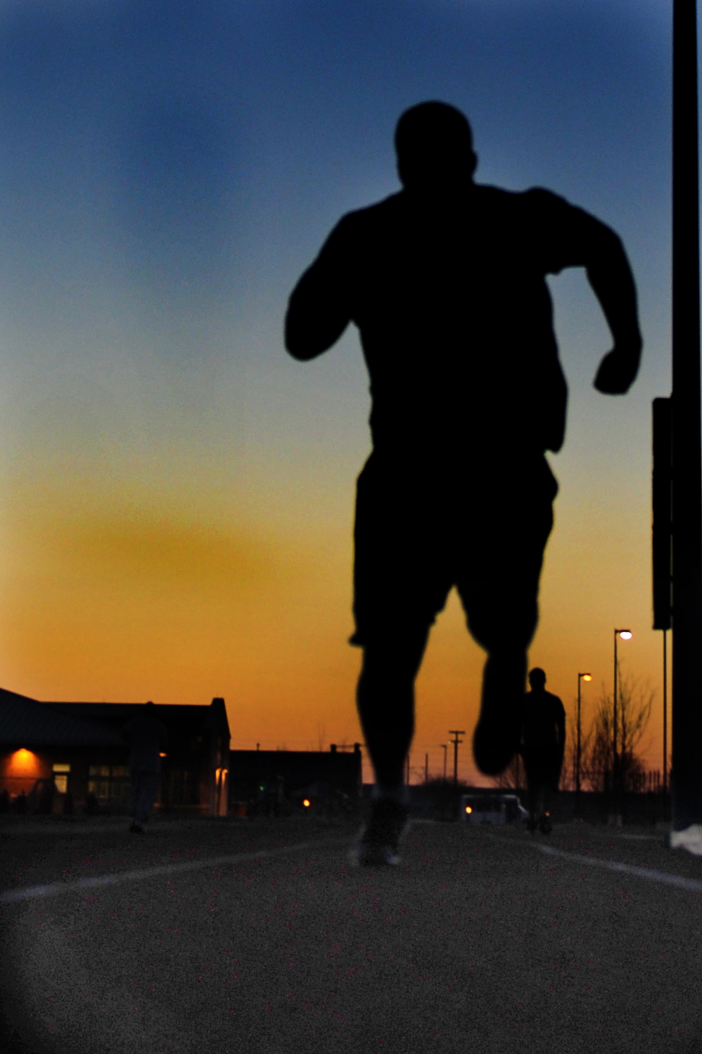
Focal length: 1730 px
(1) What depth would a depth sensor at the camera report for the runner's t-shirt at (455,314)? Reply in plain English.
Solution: Close to 3.6 metres.
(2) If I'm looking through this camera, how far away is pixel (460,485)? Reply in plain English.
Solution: I'd say 3.5 metres.
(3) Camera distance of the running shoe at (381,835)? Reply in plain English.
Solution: Approximately 4.6 metres.
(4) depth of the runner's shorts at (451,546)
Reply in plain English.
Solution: Close to 3.5 metres.
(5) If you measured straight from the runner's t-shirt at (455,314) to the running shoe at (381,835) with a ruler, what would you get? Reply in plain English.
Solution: approx 1.6 metres
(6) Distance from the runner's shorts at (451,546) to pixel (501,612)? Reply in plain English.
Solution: Somewhere around 0.3 metres.
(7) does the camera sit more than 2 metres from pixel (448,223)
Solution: Yes.
